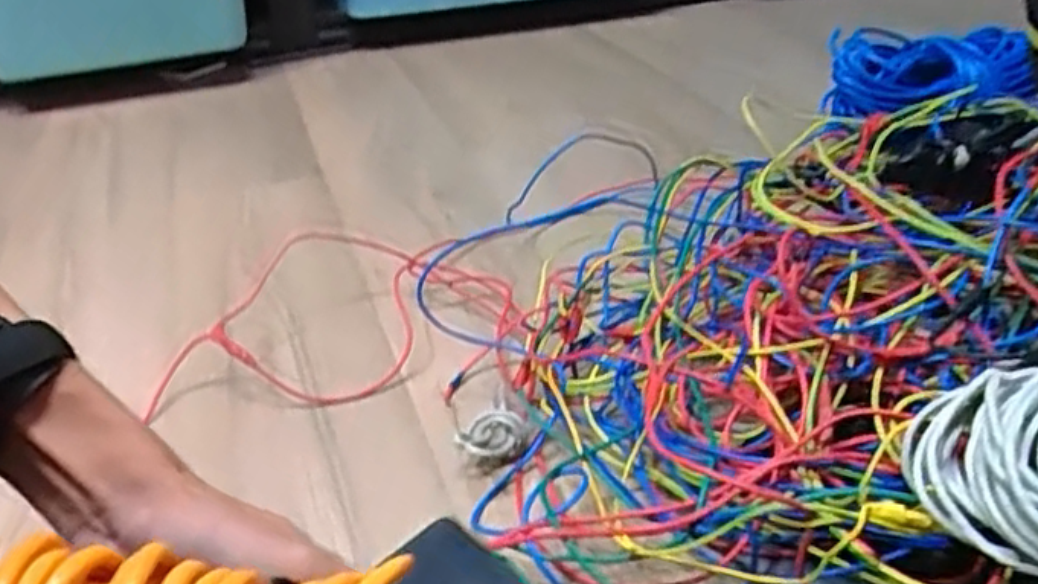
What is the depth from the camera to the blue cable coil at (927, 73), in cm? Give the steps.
Edge pixels: (830, 73), (1032, 72)
Physical span parallel to the image plane: about 22.9 cm
Apparent span = sqrt((1032 - 830)^2 + (73 - 72)^2) = 202 px
Focal length: about 900 px
Distance from the camera = focal length * physical span / apparent span = 900 * 22.9 / 202 = 102.0 cm
